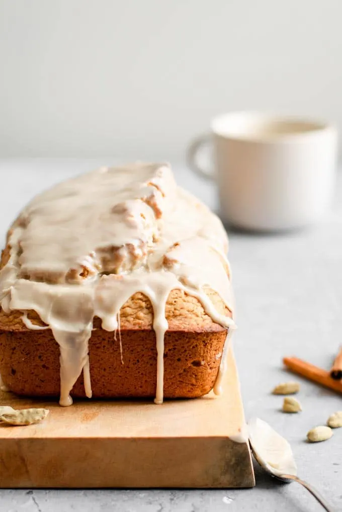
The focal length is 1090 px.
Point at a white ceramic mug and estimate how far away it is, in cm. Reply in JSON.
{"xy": [269, 169], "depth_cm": 76.3}
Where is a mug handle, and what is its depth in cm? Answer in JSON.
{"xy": [194, 156], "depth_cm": 82.9}
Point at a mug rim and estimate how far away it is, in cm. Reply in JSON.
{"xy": [269, 119], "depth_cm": 81.8}
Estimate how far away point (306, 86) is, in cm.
99.6
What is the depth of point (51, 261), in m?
0.540
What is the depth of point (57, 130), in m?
1.026
